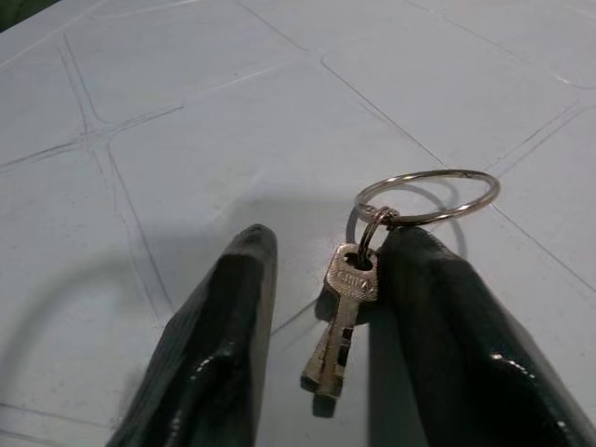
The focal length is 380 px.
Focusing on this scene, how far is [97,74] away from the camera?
0.18m

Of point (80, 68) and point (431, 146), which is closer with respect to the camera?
point (431, 146)

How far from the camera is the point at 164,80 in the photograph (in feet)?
0.59

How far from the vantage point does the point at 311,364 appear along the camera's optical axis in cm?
8.8

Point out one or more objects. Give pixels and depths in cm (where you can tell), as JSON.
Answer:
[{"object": "keys", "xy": [344, 321], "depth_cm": 9.2}, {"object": "wire ring", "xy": [428, 197]}]

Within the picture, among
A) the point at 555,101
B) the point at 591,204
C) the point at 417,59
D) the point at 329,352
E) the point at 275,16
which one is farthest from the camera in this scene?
the point at 275,16

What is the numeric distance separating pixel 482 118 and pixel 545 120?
0.089 feet

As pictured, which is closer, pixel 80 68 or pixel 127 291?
pixel 127 291

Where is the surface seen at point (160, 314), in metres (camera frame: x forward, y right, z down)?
(0.099, -0.036, 0.025)

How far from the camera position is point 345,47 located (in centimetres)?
20.9

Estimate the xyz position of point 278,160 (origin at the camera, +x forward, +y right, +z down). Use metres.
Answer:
(0.142, -0.007, -0.022)

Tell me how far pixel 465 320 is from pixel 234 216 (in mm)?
79

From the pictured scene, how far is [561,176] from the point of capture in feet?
0.45

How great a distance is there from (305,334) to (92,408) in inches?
2.01

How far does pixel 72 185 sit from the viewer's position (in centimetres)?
13.0

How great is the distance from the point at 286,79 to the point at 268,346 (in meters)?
0.14

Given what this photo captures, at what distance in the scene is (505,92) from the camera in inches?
7.00

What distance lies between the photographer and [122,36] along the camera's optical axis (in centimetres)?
21.2
